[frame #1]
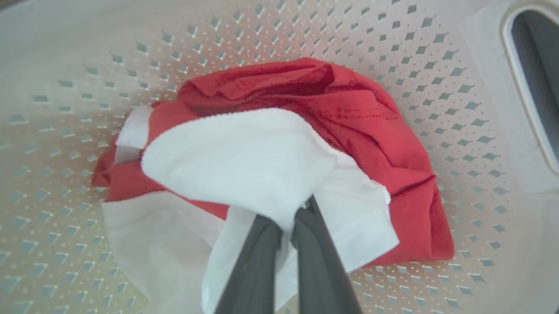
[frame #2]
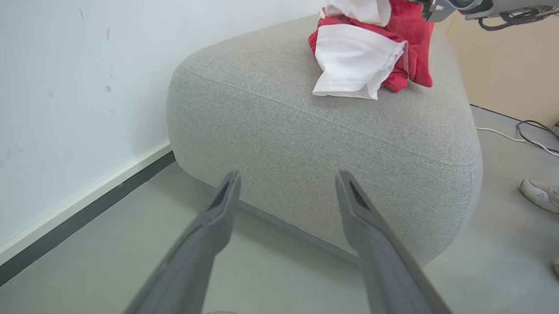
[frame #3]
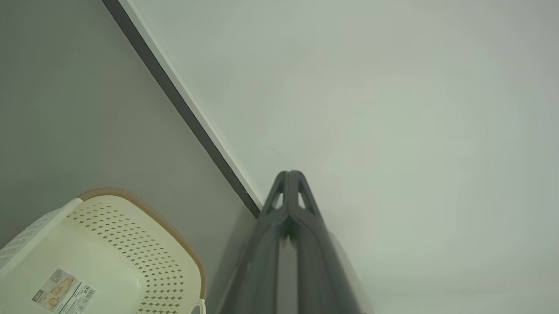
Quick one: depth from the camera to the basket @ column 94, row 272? 0.415 m
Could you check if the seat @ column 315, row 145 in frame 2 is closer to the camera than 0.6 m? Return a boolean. True
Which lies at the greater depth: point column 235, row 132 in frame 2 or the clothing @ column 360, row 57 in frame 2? Point column 235, row 132 in frame 2
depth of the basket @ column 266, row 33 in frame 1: 0.170 m
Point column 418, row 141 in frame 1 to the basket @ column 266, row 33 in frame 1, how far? 0.137 m
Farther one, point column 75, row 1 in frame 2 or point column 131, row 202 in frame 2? Point column 131, row 202 in frame 2
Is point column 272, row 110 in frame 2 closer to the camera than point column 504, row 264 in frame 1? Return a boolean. False
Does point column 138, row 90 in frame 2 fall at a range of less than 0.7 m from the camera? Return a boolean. True
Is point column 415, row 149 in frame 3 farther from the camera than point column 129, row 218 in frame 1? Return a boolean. True
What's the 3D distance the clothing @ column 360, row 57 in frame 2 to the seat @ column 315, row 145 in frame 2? 0.131 m
